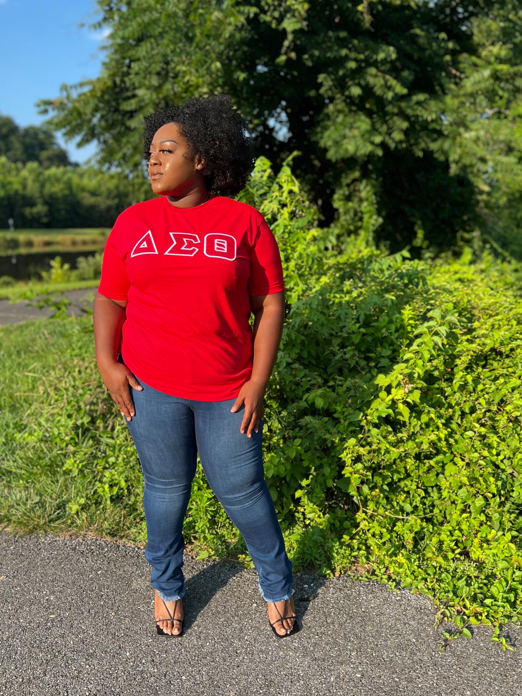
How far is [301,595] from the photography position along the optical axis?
8.76 ft

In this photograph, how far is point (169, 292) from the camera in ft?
6.96

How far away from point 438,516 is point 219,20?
20.9 feet

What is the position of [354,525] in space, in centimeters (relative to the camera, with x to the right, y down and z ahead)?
(46, 86, 301)

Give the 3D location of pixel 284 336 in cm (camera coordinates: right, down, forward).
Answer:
(13, -6, 338)

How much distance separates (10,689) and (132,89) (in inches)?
338

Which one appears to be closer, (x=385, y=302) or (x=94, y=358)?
(x=385, y=302)

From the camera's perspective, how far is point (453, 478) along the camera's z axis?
2751 millimetres

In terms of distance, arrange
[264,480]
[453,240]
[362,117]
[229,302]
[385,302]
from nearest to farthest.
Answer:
[229,302], [264,480], [385,302], [362,117], [453,240]

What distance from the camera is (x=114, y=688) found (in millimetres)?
2157

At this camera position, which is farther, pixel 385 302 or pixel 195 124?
pixel 385 302

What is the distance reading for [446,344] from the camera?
10.0ft

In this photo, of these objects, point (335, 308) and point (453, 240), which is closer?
point (335, 308)

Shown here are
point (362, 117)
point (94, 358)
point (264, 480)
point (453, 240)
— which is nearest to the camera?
point (264, 480)

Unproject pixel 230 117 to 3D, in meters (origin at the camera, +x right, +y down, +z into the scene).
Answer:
(-0.12, -0.88, 2.34)

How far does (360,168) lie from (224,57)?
2686 mm

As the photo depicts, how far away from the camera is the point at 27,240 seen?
6865cm

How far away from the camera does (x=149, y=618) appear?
255 centimetres

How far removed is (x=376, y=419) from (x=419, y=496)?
1.37 ft

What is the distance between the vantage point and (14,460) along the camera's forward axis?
3955 mm

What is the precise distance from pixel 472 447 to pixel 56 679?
6.43 ft

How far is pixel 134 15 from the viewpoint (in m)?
8.07

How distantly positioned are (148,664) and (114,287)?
1.38 meters
